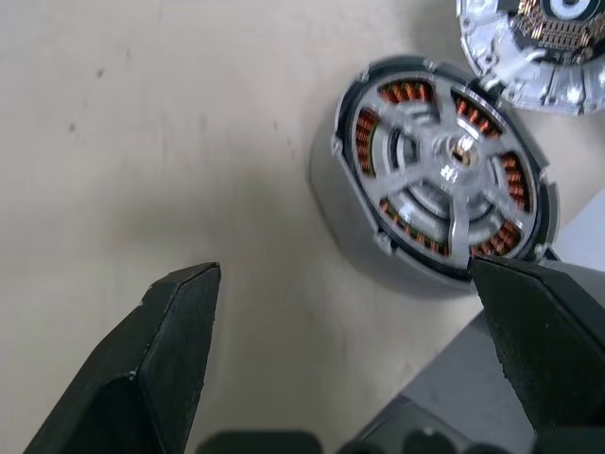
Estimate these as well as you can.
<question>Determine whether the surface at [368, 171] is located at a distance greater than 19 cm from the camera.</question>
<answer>nope</answer>
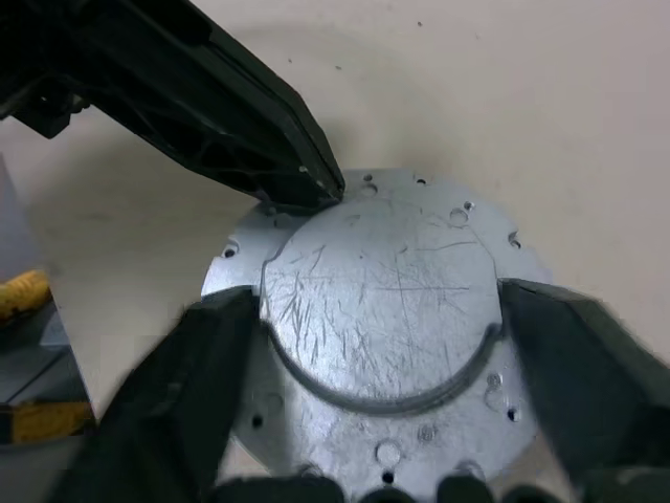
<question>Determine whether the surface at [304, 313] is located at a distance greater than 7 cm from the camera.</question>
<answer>yep</answer>
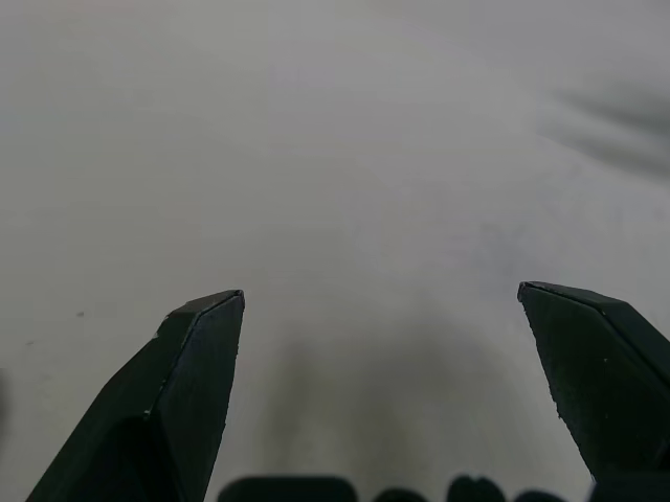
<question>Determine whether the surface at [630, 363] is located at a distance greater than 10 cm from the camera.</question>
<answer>nope</answer>
